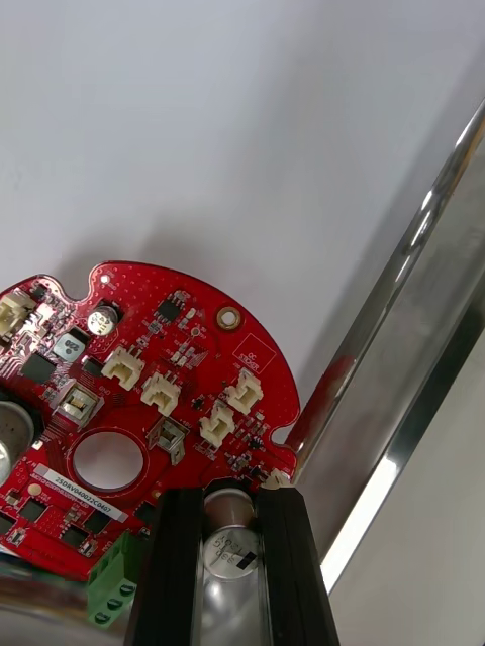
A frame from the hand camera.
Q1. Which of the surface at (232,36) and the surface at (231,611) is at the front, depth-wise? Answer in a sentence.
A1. When the surface at (232,36) and the surface at (231,611) are compared by distance to the camera, the closer is the surface at (232,36).

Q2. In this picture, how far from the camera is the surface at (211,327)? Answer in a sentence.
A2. The distance between the lens and the surface at (211,327) is 10.1 centimetres.

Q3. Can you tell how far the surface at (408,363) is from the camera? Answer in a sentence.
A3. The surface at (408,363) has a depth from the camera of 12.6 centimetres.

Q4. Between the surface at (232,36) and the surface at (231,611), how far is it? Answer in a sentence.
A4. The actual distance between the surface at (231,611) and the surface at (232,36) is close to 19.0 centimetres.

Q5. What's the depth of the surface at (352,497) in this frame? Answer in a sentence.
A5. As far as I can tell, the surface at (352,497) is 12.5 centimetres from the camera.

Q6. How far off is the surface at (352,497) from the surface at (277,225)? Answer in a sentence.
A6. The distance from the surface at (277,225) to the surface at (352,497) is 9.0 centimetres.

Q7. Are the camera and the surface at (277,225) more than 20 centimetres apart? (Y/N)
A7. N

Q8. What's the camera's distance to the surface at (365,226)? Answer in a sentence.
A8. The distance from the camera to the surface at (365,226) is 13.8 centimetres.

